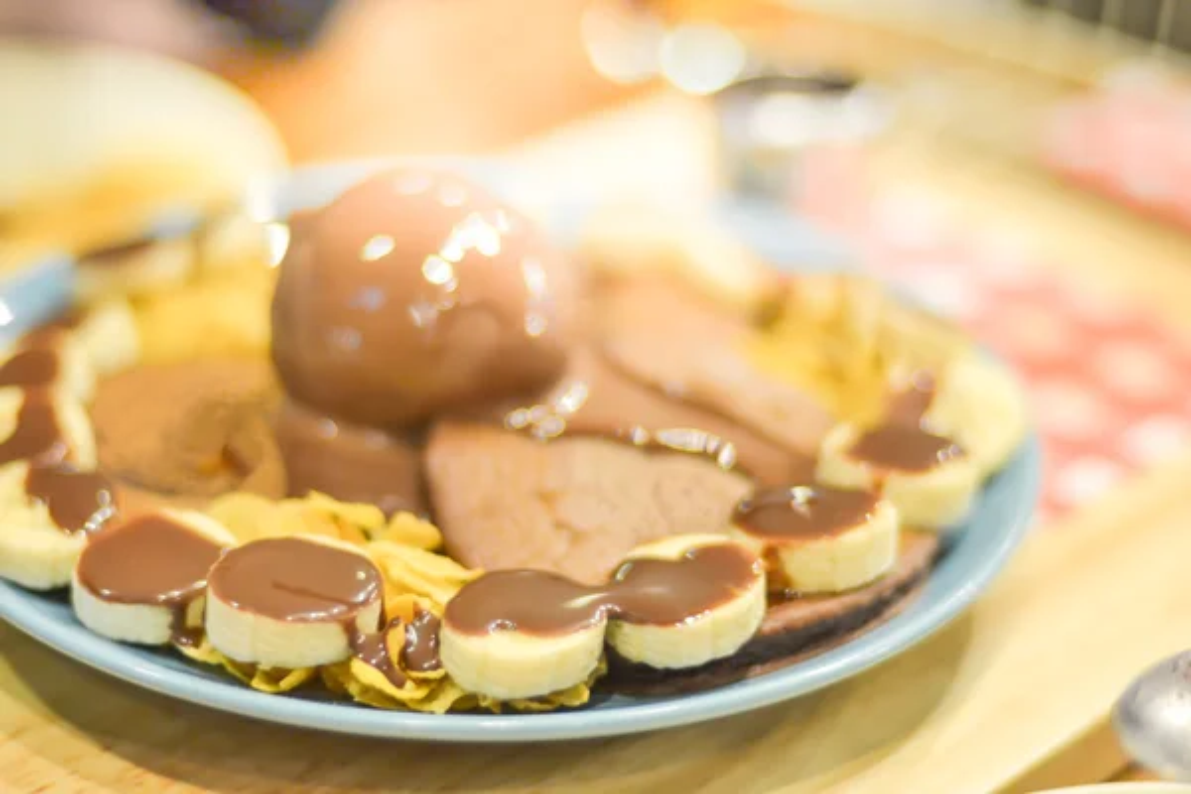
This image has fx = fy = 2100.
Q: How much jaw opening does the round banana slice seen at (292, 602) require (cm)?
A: Something like 3.0 centimeters.
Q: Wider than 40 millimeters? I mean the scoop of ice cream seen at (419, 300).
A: yes
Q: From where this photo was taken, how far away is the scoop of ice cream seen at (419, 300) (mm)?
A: Somewhere near 415 millimeters.
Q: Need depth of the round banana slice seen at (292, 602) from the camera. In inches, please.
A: It's roughly 14.0 inches from the lens.
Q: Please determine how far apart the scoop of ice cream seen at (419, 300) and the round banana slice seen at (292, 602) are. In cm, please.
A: 8.3 centimeters or so.
